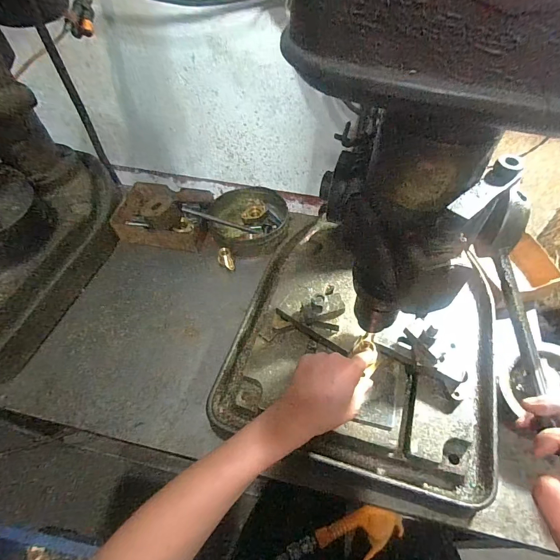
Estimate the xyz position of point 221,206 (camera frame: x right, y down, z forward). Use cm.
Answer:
(-12.5, -15.4, 77.2)

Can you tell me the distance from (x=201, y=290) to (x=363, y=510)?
1.483 ft

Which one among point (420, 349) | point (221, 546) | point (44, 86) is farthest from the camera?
point (44, 86)

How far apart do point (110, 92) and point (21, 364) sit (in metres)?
1.151

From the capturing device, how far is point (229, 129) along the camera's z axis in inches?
52.48

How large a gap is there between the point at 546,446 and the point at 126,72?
1.529 metres

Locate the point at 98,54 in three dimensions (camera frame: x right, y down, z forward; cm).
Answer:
(-60.4, -74.7, 125.1)

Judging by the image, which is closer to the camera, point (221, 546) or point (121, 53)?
point (221, 546)

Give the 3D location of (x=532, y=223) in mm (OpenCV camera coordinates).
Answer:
(707, -156, 961)

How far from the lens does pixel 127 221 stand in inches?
28.68

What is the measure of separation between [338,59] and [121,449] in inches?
45.84

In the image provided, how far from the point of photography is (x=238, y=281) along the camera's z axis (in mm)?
667

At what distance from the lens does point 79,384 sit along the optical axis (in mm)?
568

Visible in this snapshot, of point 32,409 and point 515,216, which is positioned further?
point 32,409

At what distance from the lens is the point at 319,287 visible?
56.1 cm

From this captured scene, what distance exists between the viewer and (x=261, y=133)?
1.305 meters

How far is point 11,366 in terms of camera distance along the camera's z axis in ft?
1.849

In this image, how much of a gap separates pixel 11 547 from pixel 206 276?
21.09 inches

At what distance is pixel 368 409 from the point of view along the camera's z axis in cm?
43.6

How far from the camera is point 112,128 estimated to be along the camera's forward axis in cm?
147.5

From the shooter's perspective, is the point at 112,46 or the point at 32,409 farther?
the point at 112,46

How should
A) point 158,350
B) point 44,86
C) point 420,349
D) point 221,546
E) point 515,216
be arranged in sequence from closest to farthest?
point 515,216, point 420,349, point 221,546, point 158,350, point 44,86

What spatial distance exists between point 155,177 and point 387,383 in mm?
1524
